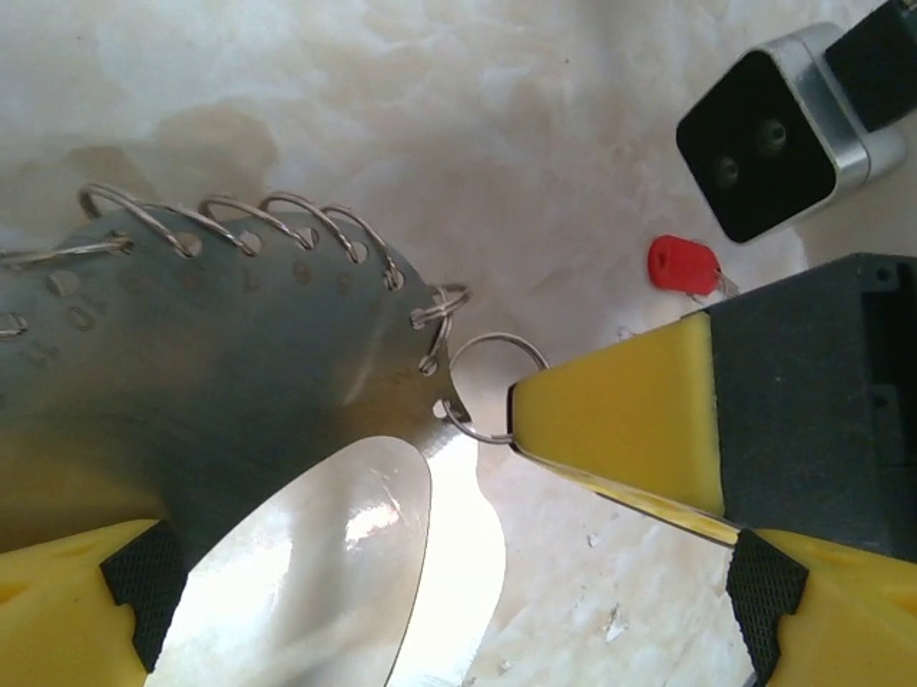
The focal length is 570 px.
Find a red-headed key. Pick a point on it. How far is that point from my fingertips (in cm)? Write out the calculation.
Where the fingertips would meet: at (453, 553), depth ≈ 9.4 cm
Red-headed key: at (682, 265), depth ≈ 23.8 cm
Ahead = object depth − fingertip depth = 23.8 − 9.4 = 14.4 cm
Right of the fingertips ≈ 9.8 cm
Down from the fingertips ≈ -6.9 cm
Total distance = √(ahead² + right² + down²) = √(14.4² + 9.8² + (-6.9)²) = 18.7 cm
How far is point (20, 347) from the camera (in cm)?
9.4
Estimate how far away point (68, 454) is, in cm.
9.9
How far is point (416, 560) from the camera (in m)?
0.155
